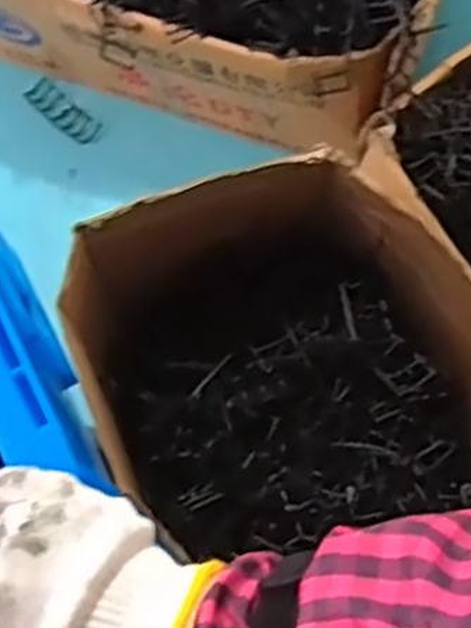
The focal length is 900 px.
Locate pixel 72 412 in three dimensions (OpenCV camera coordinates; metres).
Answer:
(-0.138, 0.085, 0.782)

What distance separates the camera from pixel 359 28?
3.719 feet

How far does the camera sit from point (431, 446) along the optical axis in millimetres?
925

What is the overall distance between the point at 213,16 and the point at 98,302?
1.440 feet

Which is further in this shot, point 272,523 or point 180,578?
point 272,523

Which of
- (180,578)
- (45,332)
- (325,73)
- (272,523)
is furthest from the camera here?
(325,73)

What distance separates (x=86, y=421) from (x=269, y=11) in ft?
1.992

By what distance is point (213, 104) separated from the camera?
132.1cm

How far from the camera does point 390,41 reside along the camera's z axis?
112.3 centimetres

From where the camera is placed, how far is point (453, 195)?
1.049m

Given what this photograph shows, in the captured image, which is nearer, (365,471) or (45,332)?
(45,332)

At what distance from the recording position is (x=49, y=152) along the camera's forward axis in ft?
4.728

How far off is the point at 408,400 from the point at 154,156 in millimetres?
679

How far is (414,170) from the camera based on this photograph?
3.594 feet

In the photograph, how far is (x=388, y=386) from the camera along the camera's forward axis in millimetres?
916

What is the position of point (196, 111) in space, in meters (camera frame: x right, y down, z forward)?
(-0.056, -0.305, 1.373)

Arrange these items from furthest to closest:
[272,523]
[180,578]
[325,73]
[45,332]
[325,73], [272,523], [45,332], [180,578]

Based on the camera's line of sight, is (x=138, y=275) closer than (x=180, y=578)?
No

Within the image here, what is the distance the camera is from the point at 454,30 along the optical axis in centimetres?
149.0

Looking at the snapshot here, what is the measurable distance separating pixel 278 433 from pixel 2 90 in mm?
815

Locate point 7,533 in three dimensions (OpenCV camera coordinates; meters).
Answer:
(-0.101, 0.099, 0.414)

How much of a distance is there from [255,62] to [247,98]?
0.113m

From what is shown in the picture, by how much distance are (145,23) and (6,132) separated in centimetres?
37.0
